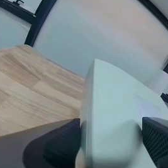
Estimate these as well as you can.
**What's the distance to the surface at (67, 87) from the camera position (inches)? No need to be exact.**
21 in.

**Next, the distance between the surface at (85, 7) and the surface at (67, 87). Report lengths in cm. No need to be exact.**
82 cm.

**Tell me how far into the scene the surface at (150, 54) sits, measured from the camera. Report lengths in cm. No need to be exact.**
93 cm.

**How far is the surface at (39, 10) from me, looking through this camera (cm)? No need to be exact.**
79 cm.

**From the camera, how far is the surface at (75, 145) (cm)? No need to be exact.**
8 cm.

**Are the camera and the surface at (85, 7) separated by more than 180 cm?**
No.

